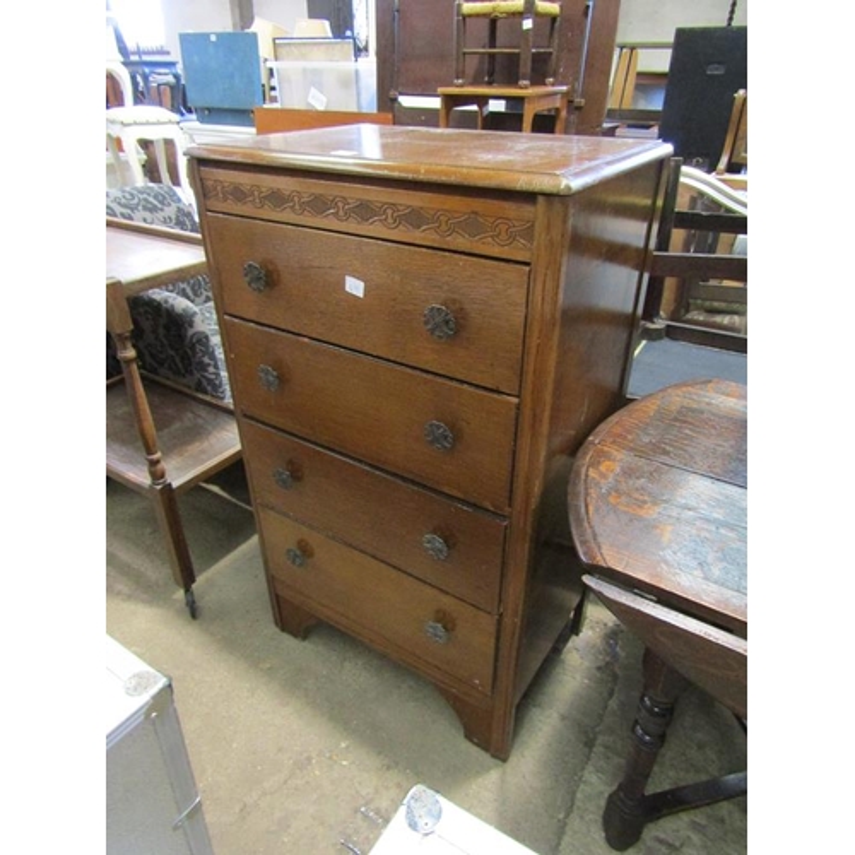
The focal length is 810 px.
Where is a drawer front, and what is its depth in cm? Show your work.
Position in the image: (377, 209)
Endpoints: (202, 185), (534, 229)
Span in the image = sqrt((534 - 202)**2 + (229 - 185)**2) = 335 px
Actual span ~ 55.8 cm
Depth = focal length * actual span / span in the image = 810 * 55.8 / 335 = 134.9 cm
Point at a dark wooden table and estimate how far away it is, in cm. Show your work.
Position in the image: (671, 565)
Endpoints: (664, 814), (671, 387)
Span in the image = sqrt((671 - 664)**2 + (814 - 387)**2) = 427 px
Actual span ~ 70.4 cm
Depth = focal length * actual span / span in the image = 810 * 70.4 / 427 = 133.5 cm
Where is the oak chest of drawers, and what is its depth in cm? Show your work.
Position in the image: (426, 377)
Endpoints: (416, 130), (467, 736)
Span in the image = sqrt((467 - 416)**2 + (736 - 130)**2) = 608 px
Actual span ~ 114.0 cm
Depth = focal length * actual span / span in the image = 810 * 114.0 / 608 = 151.9 cm
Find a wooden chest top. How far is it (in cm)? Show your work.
Position in the image: (445, 156)
Endpoints: (192, 149), (667, 153)
Span in the image = sqrt((667 - 192)**2 + (153 - 149)**2) = 475 px
Actual span ~ 81.9 cm
Depth = focal length * actual span / span in the image = 810 * 81.9 / 475 = 139.7 cm
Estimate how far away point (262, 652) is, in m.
2.168
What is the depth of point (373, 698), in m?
2.033
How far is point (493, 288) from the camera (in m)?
1.290
